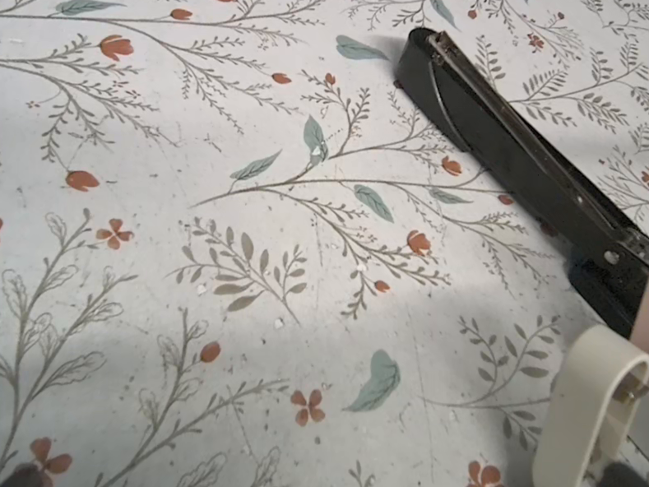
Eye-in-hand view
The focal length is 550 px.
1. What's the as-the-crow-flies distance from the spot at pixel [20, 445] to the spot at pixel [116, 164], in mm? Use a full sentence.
Between the spot at pixel [20, 445] and the spot at pixel [116, 164], the distance is 102mm.
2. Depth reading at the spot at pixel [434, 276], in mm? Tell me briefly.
The spot at pixel [434, 276] is at a depth of 246mm.
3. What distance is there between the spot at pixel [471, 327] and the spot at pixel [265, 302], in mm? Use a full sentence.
A string stretched from the spot at pixel [471, 327] to the spot at pixel [265, 302] would measure 89mm.
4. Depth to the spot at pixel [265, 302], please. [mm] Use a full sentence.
From the lens, the spot at pixel [265, 302] is about 216mm away.
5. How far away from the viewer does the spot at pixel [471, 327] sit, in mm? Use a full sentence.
From the lens, the spot at pixel [471, 327] is about 239mm away.
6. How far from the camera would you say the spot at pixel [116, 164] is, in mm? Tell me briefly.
The spot at pixel [116, 164] sits 225mm from the camera.
